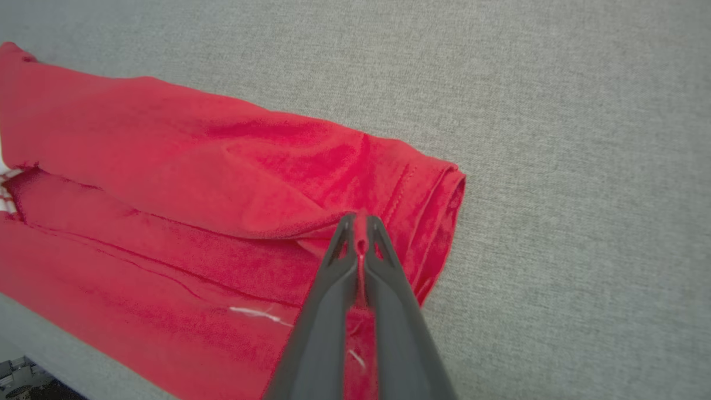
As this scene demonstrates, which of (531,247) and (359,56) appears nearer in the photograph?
(531,247)

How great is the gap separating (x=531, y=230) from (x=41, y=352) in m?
0.30

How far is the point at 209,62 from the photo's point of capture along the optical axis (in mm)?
200

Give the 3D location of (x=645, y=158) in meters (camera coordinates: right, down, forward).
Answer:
(0.143, -0.020, 0.139)

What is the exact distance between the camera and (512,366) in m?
0.12

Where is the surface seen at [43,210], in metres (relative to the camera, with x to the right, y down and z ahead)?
(-0.217, 0.008, 0.186)

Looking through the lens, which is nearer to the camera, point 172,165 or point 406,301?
point 406,301

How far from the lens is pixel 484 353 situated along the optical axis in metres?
0.13

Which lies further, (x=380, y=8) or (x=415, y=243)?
(x=380, y=8)

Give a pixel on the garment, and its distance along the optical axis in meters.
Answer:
[209,180], 0.155 meters

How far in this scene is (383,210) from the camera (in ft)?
0.43

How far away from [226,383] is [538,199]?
0.17 meters

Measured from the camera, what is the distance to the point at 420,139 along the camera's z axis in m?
0.16

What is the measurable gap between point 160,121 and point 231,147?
57mm

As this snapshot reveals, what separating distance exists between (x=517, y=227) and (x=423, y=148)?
0.198ft

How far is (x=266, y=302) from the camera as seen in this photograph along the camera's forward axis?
0.14 meters

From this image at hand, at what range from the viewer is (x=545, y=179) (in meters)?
0.14

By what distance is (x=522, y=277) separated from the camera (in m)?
0.13
